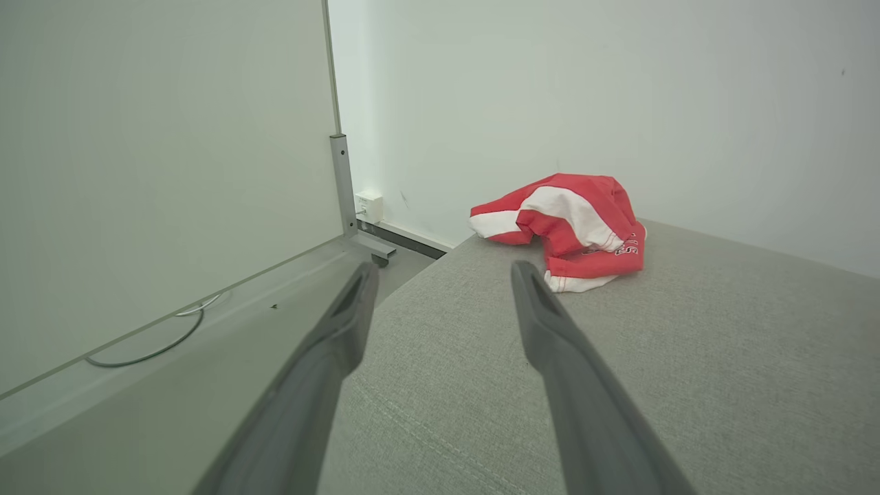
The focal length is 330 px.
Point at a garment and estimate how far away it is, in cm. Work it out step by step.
Location: (569, 208)
Edge pixels: (538, 181), (583, 291)
Apparent span = sqrt((583 - 538)^2 + (291 - 181)^2) = 119 px
Physical span ≈ 14.0 cm
Distance from the camera = focal length * physical span / apparent span = 330 * 14.0 / 119 = 38.8 cm
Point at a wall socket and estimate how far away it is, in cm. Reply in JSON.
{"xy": [368, 198], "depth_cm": 107.0}
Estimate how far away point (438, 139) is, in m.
0.887
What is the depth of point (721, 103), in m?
0.543
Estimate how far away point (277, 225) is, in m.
0.859
